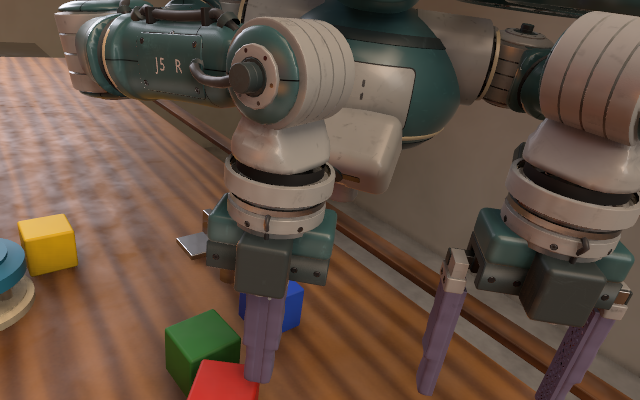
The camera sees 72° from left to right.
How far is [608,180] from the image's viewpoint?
0.218 m

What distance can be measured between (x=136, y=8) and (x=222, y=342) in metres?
0.271

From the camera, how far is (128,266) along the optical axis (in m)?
0.544

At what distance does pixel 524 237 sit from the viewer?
0.249m

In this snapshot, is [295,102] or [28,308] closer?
[295,102]

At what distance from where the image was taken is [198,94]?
0.898 feet

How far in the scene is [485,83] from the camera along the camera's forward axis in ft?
1.893

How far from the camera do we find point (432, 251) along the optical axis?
2582 mm

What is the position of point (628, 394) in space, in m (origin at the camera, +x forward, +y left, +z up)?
(1.756, -1.230, -0.775)

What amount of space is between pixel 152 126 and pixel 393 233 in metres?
1.926

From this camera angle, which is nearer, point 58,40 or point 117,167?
point 117,167

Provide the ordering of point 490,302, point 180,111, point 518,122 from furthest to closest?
point 490,302
point 518,122
point 180,111

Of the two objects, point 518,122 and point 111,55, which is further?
point 518,122

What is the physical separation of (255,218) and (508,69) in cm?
43.3

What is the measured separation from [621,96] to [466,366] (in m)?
0.346

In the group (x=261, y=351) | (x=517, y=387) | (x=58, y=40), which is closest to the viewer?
(x=261, y=351)

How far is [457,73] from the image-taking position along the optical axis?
544 mm

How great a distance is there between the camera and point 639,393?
176.9 cm

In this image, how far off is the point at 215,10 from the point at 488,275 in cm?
22.6

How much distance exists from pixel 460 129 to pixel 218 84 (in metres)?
2.226

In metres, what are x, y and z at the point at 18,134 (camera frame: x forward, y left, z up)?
(0.883, 0.604, 0.131)

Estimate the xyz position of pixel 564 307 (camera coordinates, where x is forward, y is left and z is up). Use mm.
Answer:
(242, -134, -59)

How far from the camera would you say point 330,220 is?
292 millimetres
